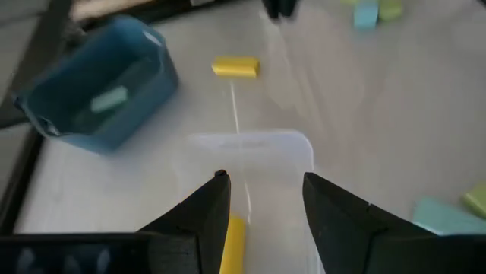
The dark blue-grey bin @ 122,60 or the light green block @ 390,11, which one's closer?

light green block

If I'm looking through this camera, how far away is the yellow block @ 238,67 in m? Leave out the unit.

0.384

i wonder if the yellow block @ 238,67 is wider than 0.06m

no

